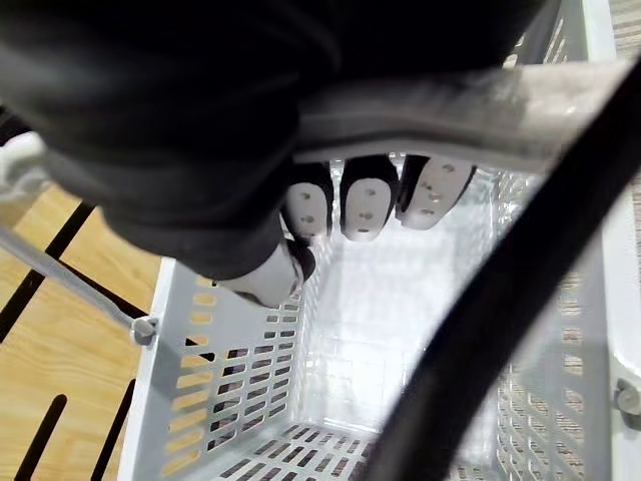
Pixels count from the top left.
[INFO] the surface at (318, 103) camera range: 0.07 m
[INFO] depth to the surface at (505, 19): 0.05 m
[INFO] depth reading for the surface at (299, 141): 0.07 m
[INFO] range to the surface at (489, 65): 0.06 m
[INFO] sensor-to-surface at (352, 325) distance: 0.35 m
